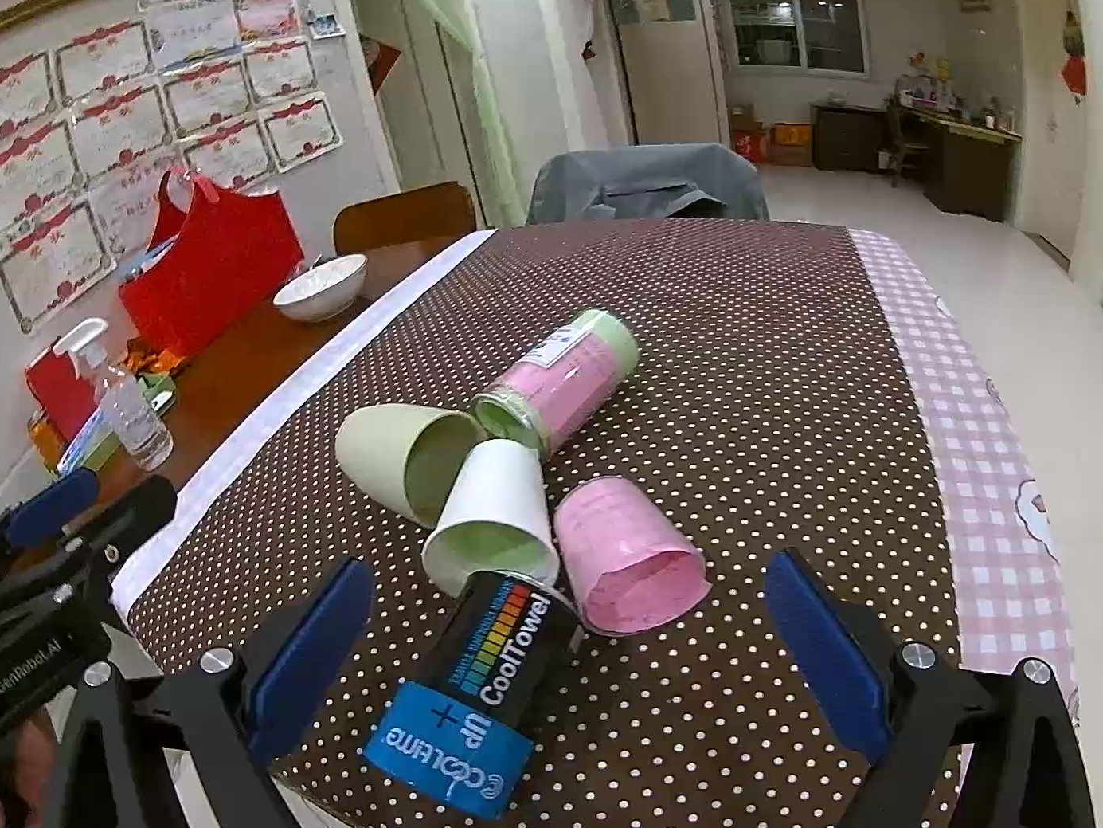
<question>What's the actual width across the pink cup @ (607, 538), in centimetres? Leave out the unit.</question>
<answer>5.8</answer>
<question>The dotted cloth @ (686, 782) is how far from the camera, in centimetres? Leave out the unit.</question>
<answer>17.3</answer>
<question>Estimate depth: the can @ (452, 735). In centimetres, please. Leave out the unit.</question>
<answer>15.7</answer>
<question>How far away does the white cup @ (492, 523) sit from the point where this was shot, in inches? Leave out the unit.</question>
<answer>10.1</answer>
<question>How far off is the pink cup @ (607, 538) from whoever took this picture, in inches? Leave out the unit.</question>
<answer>9.1</answer>
